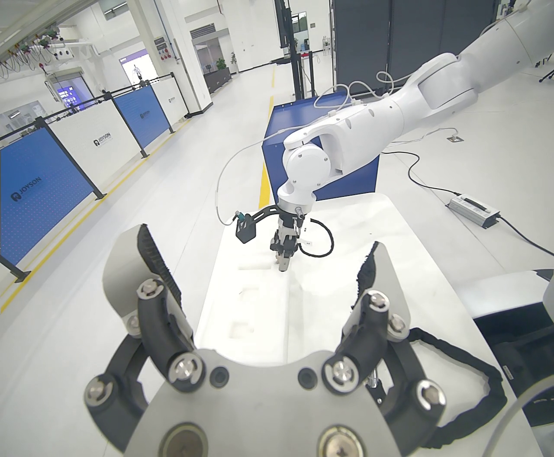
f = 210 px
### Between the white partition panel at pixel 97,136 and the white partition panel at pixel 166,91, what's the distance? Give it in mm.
2856mm.

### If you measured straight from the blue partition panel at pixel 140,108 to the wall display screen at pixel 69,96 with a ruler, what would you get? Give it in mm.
2745mm.

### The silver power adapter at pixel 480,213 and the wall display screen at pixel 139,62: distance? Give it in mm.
7740mm.

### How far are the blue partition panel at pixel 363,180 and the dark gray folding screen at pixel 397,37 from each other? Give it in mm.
3911mm.

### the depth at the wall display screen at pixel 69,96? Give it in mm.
4848mm.

